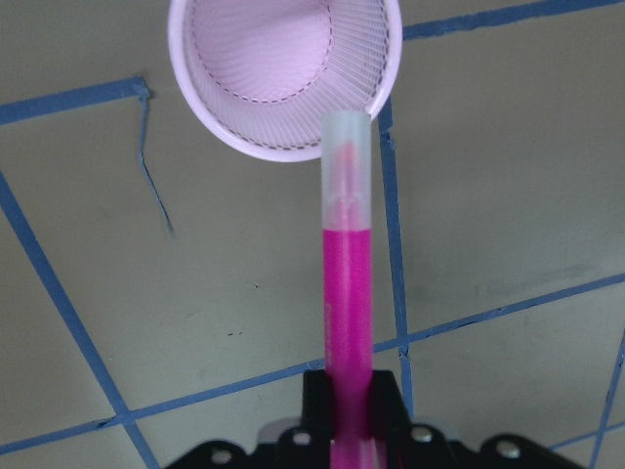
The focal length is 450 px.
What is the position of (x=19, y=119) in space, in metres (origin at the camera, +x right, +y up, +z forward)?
(-0.165, 0.064, 0.252)

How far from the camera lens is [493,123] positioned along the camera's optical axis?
31.7 centimetres

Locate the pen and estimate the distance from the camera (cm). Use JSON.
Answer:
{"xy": [347, 283], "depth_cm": 14.3}

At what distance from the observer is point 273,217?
31.4 centimetres

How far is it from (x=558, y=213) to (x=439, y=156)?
0.409 ft

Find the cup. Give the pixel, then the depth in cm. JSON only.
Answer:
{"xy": [284, 68], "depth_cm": 26.1}

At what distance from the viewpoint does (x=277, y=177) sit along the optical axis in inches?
11.86

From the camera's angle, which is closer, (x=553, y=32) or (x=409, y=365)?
(x=553, y=32)

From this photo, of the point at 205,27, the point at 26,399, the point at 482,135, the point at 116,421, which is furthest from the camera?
the point at 116,421

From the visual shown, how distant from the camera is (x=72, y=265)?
0.299 meters

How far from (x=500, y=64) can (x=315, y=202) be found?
0.152 meters

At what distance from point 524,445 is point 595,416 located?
0.523m

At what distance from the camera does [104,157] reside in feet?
0.892

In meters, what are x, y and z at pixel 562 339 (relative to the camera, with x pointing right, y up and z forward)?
(0.242, -0.103, 0.444)

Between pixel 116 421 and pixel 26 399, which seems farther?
pixel 116 421

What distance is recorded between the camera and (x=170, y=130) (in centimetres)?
27.2

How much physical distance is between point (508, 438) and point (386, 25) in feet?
0.500

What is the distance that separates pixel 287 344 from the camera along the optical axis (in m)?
0.371

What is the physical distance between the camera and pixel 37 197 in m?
0.274
